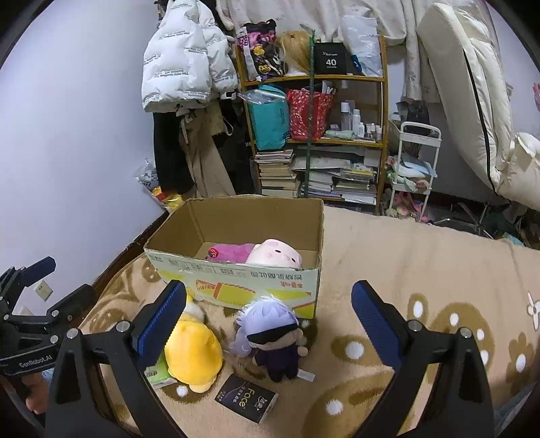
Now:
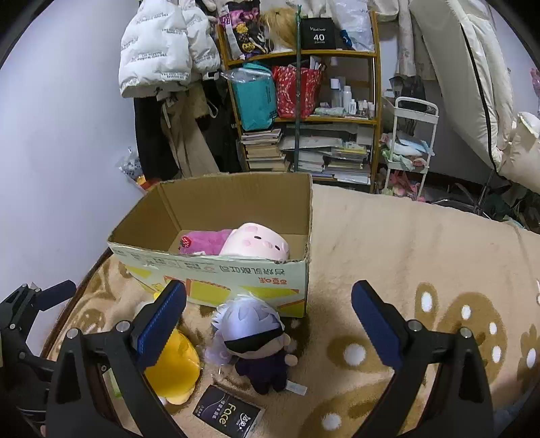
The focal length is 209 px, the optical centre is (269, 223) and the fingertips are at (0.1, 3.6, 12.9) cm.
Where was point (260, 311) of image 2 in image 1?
[279, 309]
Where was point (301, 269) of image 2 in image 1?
[315, 275]
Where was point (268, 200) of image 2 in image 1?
[285, 220]
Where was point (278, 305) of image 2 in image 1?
[293, 306]
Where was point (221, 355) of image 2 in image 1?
[243, 348]
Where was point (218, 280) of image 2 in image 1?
[247, 283]
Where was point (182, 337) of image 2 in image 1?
[210, 333]
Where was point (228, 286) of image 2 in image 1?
[254, 289]
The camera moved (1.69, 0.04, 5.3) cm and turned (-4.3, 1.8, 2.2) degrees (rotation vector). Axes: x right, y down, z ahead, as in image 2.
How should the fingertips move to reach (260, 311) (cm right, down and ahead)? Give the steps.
In image 1: (279, 309)
Lens distortion: small
Without the rotation = (279, 309) rotated by (4.3, -1.8, -2.2) degrees = (275, 291)
Shift in y = 291 - 311 = -20 px
Pixels from centre = 291 - 223 = 68 px
Depth = (focal length * move down - pixels from centre * move ahead) / shift = (209 * 0.04 - 68 * 5.3) / (-20) = (8.36 - 360.4) / (-20) = -352.04 / (-20) = 17.6 cm
Right of the camera: about -0.8 cm
Down from the camera: about 7.9 cm
From the fingertips = (right, down, depth) - fingertips = (-0.8, 7.9, 17.6) - (0.1, 3.6, 12.9) = (-0.9, 4.3, 4.7) cm
Between the fingers? no
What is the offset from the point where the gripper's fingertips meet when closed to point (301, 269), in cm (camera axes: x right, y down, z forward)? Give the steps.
In image 1: (315, 275)
Lens distortion: too large to triangulate
Depth: about 16.1 cm
Right of the camera = (x - centre x) * depth / focal length = (301 - 269) * 16.1 / 209 = 2.5 cm
Down from the camera = (y - centre y) * depth / focal length = (269 - 223) * 16.1 / 209 = 3.5 cm
From the fingertips = (right, down, depth) - fingertips = (2.5, 3.5, 16.1) - (0.1, 3.6, 12.9) = (2.4, -0.1, 3.2) cm
Between the fingers? no
